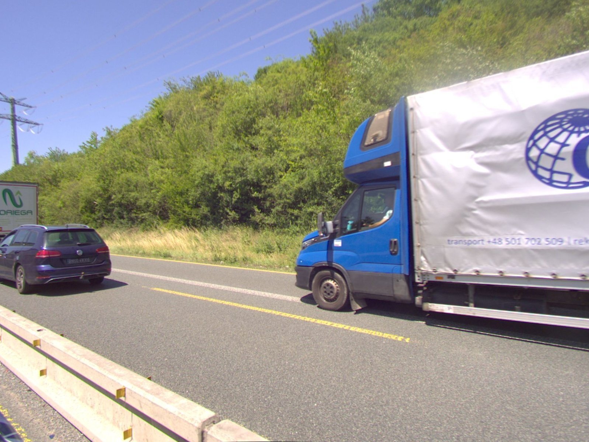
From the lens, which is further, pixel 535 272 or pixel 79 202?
pixel 79 202

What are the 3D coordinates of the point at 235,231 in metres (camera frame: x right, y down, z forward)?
(-2.81, 0.48, 17.11)

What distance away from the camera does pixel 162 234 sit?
66.8 feet

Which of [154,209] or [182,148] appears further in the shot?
[154,209]

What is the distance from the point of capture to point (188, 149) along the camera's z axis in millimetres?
19547

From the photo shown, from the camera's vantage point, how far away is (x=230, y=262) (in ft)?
42.0

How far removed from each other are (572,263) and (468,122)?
6.39 feet

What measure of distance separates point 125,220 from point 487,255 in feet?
78.1

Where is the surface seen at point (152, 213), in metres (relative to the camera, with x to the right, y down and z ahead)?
(-8.76, -0.46, 21.97)

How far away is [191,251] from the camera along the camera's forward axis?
650 inches

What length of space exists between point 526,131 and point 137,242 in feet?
20.5

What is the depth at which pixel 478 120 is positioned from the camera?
4750mm

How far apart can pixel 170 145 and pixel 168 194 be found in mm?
2902

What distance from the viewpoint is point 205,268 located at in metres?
11.9

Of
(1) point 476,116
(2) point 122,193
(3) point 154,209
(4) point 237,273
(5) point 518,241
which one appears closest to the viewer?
(5) point 518,241

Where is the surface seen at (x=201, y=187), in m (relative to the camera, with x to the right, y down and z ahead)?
(-4.53, -1.56, 17.48)

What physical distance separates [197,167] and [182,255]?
182 inches

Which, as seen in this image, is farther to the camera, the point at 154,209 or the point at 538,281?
the point at 154,209

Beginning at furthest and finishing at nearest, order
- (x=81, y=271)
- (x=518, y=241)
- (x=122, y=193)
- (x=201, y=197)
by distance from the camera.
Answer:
(x=122, y=193), (x=201, y=197), (x=81, y=271), (x=518, y=241)

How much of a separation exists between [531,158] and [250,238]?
12897mm

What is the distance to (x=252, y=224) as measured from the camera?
17.2 m

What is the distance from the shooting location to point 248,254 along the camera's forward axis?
13204 mm

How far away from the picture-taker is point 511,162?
175 inches
